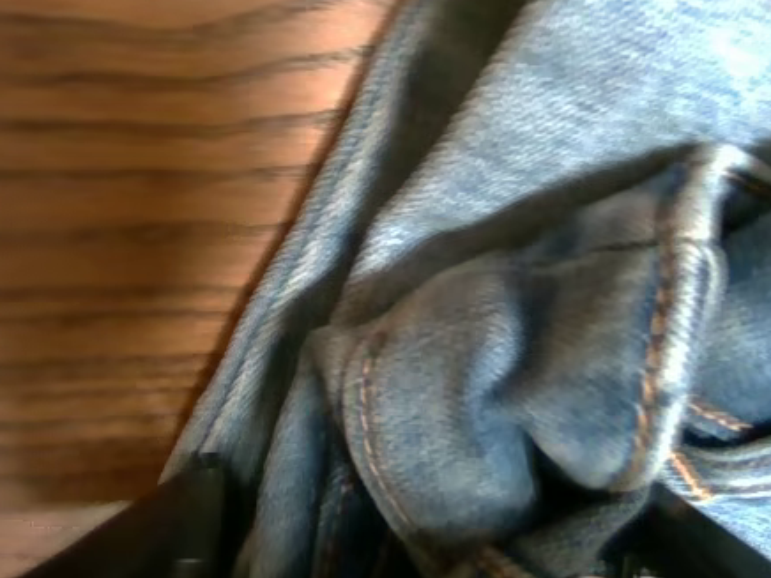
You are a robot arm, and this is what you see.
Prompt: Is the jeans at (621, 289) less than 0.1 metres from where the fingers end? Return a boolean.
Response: true

